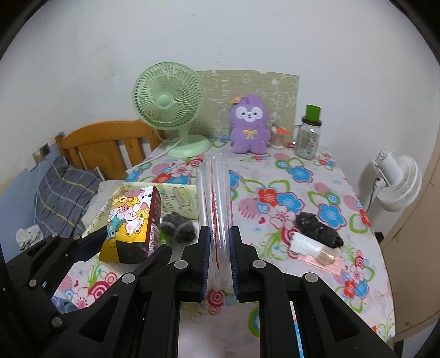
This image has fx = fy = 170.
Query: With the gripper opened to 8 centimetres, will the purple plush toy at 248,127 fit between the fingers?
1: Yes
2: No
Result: 2
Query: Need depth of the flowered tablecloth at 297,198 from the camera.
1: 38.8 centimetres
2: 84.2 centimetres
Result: 1
